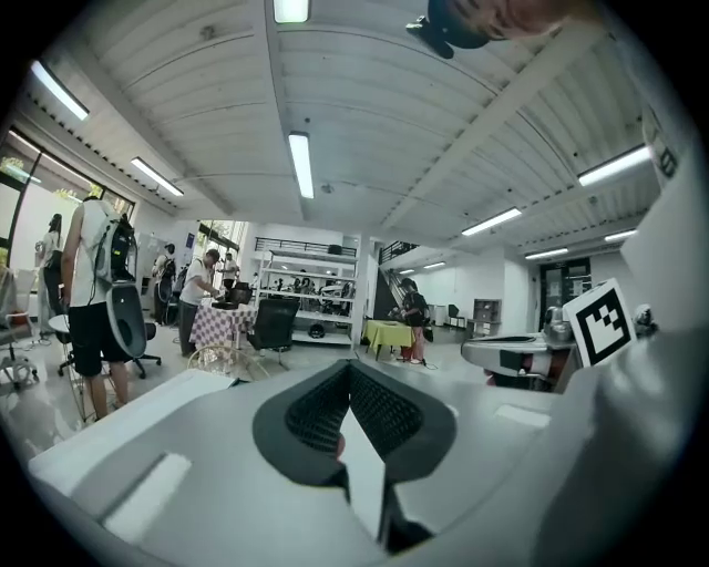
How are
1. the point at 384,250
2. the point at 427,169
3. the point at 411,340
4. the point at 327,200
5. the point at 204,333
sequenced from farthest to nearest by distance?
the point at 384,250 > the point at 327,200 > the point at 411,340 > the point at 427,169 > the point at 204,333

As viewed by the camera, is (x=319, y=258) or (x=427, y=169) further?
(x=319, y=258)

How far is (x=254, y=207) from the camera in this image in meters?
3.306

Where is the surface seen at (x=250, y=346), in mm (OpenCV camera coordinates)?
(-1697, 1111, 2504)

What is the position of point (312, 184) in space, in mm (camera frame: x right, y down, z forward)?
(-501, -1296, 2025)

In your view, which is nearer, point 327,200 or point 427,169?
point 427,169

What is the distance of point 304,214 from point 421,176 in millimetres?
2456

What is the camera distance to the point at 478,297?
13.486ft

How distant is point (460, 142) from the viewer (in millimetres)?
1305

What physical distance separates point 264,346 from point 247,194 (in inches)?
113.19

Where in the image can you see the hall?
(99, 300)

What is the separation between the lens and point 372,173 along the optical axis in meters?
2.174

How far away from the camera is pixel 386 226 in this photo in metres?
3.652

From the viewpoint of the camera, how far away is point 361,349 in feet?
10.636

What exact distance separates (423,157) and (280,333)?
278.3cm

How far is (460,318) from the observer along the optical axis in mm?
4524

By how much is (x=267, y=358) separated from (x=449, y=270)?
5.616m

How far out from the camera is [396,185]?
237.7 centimetres
